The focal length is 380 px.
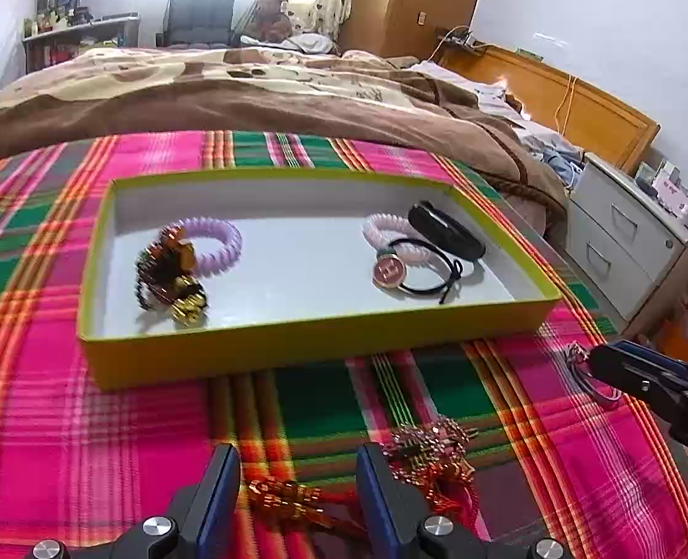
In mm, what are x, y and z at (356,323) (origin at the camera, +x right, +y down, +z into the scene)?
(6, 19, 165)

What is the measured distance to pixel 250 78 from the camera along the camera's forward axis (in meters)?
0.93

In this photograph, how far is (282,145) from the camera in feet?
1.31

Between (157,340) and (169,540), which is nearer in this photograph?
(169,540)

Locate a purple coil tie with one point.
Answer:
[216,244]

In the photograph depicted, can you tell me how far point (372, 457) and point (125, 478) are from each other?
94 millimetres

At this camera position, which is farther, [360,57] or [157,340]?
[360,57]

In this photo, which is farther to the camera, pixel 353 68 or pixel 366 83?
pixel 353 68

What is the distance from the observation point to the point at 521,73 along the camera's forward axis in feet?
5.12

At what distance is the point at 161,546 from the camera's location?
0.189 feet

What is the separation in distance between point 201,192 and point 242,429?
17.3 cm

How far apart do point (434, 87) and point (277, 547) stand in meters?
1.52

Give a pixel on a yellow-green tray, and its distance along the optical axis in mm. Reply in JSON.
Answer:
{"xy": [306, 343], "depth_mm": 163}

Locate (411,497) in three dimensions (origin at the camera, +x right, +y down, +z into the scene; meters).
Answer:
(0.018, 0.054, 0.083)

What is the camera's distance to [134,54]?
1190 mm

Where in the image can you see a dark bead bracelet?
(167, 281)

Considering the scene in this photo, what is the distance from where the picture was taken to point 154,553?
0.181 ft

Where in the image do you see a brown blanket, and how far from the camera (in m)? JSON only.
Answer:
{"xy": [213, 96], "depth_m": 0.730}

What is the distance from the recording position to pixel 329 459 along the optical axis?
0.463 feet

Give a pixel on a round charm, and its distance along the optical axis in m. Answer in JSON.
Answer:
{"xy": [389, 273], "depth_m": 0.231}

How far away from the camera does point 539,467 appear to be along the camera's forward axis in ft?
0.53

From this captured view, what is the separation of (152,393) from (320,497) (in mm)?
83

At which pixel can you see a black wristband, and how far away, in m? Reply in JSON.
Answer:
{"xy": [448, 232], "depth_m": 0.261}
